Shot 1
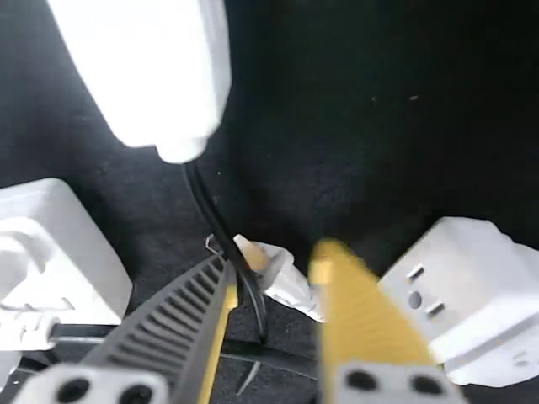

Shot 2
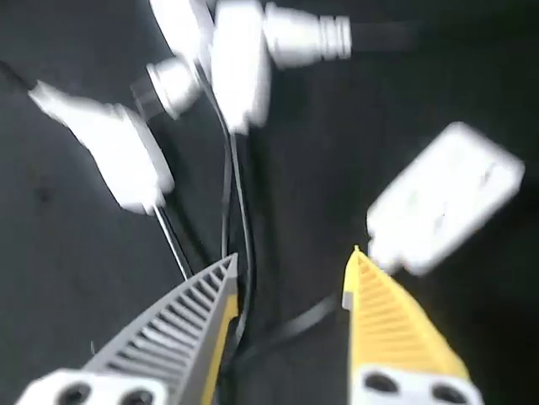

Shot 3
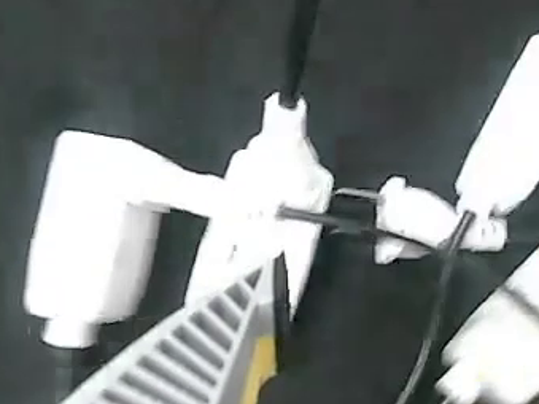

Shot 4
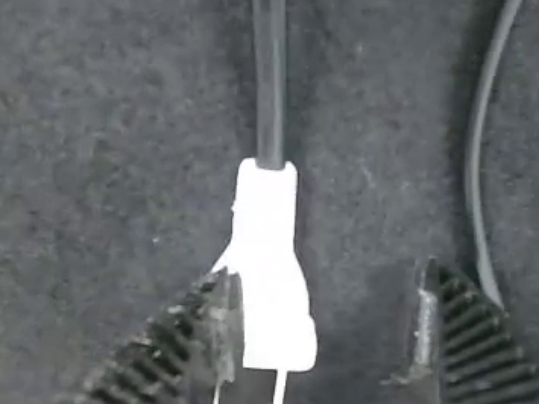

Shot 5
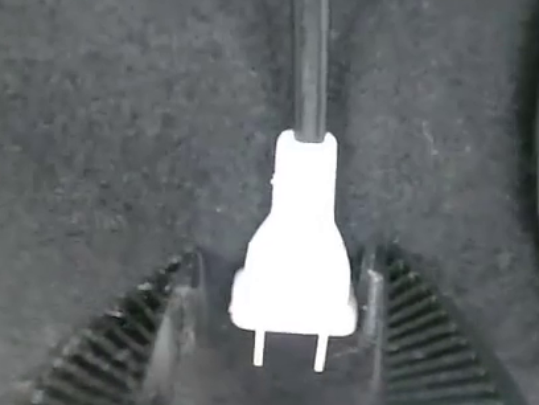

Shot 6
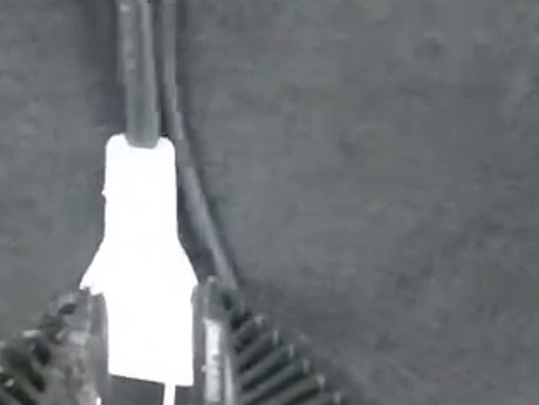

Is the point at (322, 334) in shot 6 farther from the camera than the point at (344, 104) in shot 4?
Yes.
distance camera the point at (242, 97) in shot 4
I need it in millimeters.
115
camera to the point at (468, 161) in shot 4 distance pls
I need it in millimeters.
118
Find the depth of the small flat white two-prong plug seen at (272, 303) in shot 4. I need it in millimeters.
132
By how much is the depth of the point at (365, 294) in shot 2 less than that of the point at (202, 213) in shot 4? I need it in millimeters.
20
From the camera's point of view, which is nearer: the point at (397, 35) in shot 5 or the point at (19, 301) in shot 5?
point at (397, 35) in shot 5
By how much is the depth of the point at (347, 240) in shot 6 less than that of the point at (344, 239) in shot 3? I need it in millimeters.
98
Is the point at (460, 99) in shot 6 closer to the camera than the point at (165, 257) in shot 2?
Yes.
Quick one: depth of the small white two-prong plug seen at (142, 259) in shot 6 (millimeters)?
120
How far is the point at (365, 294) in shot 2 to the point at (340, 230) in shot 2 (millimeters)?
69
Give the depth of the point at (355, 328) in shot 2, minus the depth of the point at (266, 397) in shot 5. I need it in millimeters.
-50
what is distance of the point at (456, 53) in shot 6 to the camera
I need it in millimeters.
119
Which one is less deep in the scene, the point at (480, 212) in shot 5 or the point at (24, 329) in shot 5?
point at (480, 212) in shot 5
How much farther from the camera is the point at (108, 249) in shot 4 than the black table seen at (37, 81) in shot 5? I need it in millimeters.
25
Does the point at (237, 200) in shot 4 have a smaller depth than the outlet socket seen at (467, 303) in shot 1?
No.
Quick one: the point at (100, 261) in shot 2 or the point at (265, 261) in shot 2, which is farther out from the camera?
point at (100, 261) in shot 2
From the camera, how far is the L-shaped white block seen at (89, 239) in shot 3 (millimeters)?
199
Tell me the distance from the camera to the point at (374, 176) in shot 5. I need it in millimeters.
110
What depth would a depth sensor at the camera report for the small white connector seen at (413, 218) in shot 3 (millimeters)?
215
